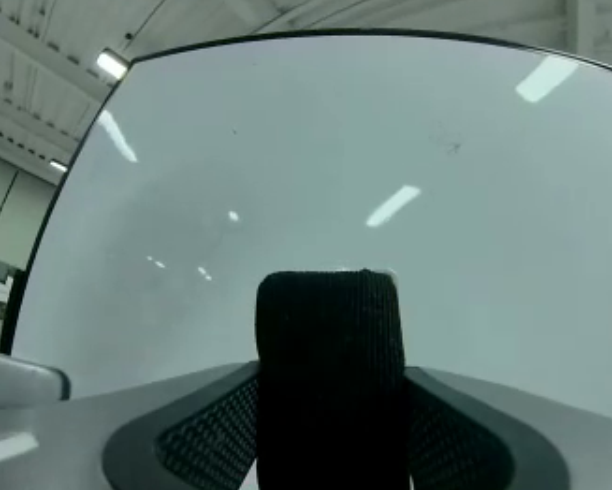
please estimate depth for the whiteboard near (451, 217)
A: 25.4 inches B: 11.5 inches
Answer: B
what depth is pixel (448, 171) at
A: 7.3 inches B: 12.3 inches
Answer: B
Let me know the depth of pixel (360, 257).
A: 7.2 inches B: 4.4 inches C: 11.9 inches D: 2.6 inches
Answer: C
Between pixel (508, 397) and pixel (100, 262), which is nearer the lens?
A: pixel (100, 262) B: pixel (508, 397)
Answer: B
